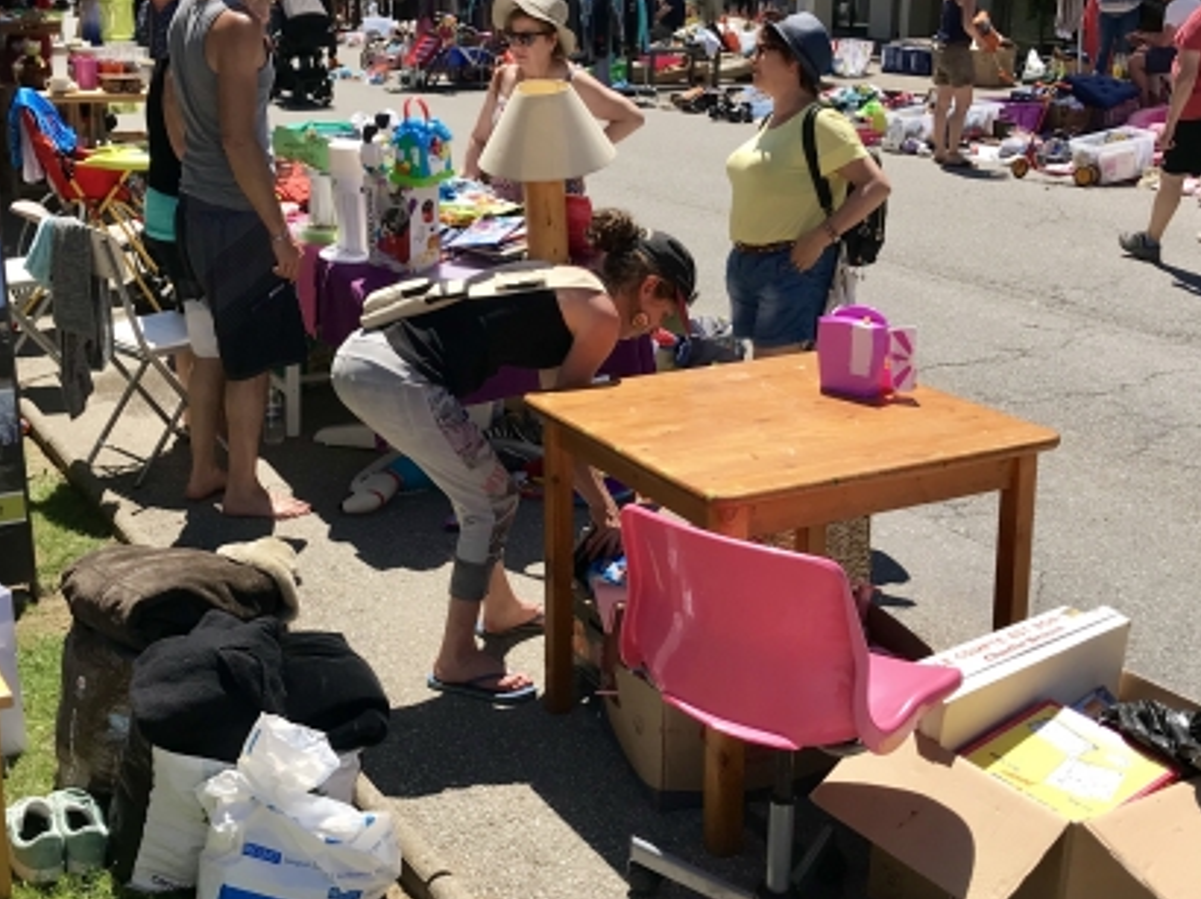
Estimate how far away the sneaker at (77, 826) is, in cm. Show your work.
Opposite edges: (70, 788), (92, 872)
True size parallel to the image plane ≈ 19.8 cm
Size in pixels = √((92 - 70)² + (872 - 788)²) = 87 px
Focal length ≈ 1600 px
Distance from the camera = focal length × true size / size in pixels = 1600 × 19.8 / 87 = 364.1 cm
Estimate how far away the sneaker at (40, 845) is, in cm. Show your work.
Opposite edges: (31, 796), (41, 883)
True size parallel to the image plane ≈ 19.8 cm
Size in pixels = √((41 - 31)² + (883 - 796)²) = 88 px
Distance from the camera = focal length × true size / size in pixels = 1600 × 19.8 / 88 = 360.0 cm
